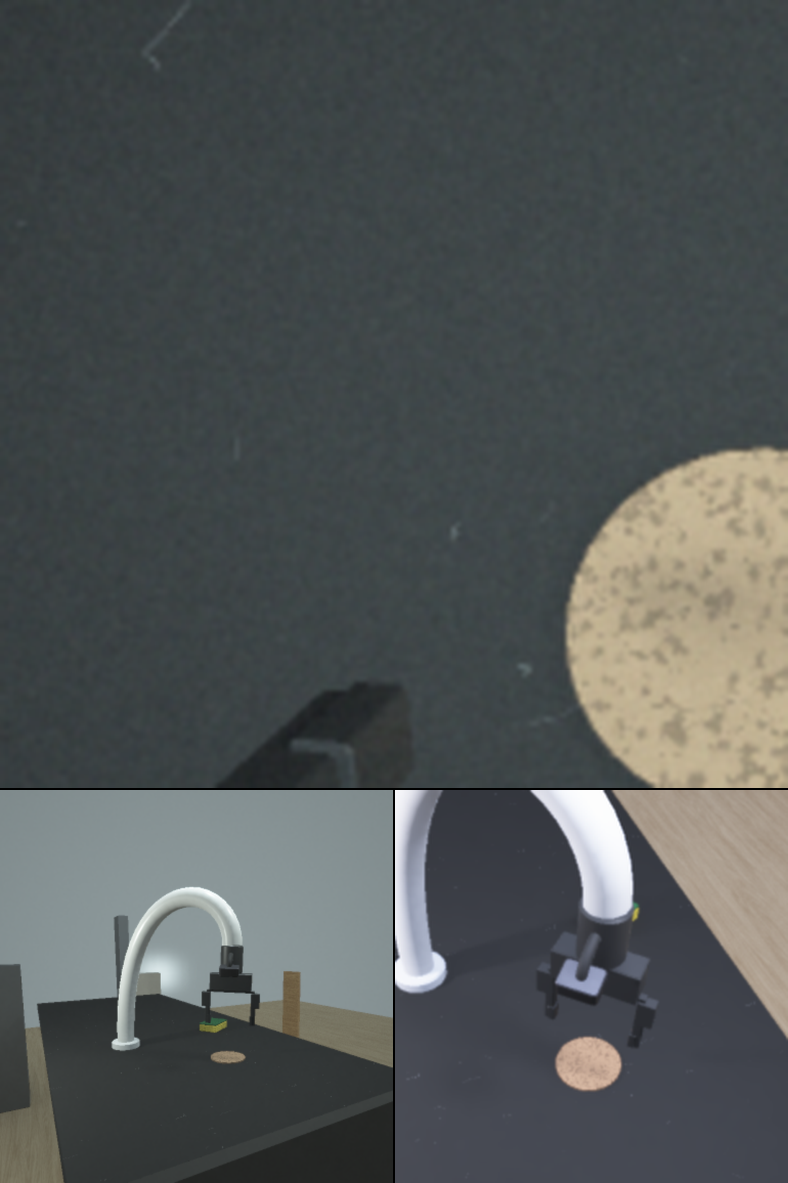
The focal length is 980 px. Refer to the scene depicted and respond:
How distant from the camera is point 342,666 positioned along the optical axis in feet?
0.898

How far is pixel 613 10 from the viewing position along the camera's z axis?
24.0 centimetres

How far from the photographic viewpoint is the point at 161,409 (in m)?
0.286

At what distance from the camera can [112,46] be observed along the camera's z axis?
28.7cm

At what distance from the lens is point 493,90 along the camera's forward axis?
250mm

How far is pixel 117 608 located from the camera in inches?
11.70

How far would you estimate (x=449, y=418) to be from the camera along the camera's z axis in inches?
10.18
